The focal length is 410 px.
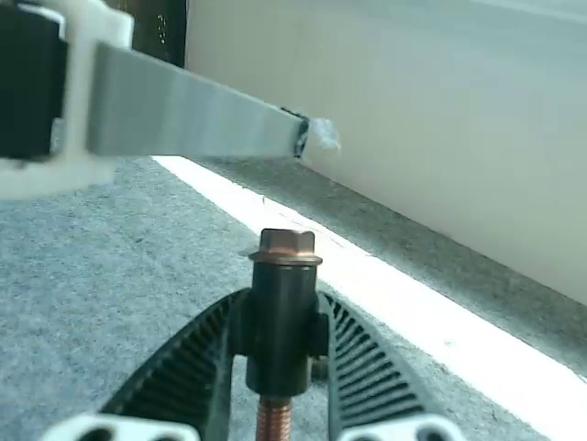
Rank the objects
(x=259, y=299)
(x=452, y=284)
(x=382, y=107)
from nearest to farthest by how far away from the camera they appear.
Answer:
(x=259, y=299) → (x=452, y=284) → (x=382, y=107)

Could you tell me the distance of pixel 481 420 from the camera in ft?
0.874

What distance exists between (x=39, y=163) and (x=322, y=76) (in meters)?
0.511

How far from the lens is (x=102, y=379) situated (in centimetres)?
24.1

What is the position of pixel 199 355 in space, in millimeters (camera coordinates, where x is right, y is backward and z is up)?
(-23, -92, -30)

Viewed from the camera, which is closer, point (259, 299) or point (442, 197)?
point (259, 299)

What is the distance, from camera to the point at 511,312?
37.8 cm

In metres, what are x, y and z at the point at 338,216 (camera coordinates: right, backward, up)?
(0.041, -0.483, 0.006)

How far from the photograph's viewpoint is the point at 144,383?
0.265 ft

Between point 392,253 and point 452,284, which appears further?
point 392,253

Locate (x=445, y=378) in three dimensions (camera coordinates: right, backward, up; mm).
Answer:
(99, -292, -110)

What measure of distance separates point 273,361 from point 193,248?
27.9cm

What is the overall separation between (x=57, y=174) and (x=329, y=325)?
0.071 metres

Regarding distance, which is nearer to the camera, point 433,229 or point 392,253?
point 392,253

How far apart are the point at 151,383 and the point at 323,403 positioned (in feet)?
0.640

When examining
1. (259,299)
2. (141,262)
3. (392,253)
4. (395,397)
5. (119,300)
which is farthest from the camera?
(392,253)

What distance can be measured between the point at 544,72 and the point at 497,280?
0.677 feet

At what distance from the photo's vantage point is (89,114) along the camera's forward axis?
8.7 cm

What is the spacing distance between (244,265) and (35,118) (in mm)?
288

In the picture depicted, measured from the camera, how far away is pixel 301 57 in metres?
0.569

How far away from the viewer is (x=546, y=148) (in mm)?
408

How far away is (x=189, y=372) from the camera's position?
0.087m

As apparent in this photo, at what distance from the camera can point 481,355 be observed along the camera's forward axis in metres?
0.320
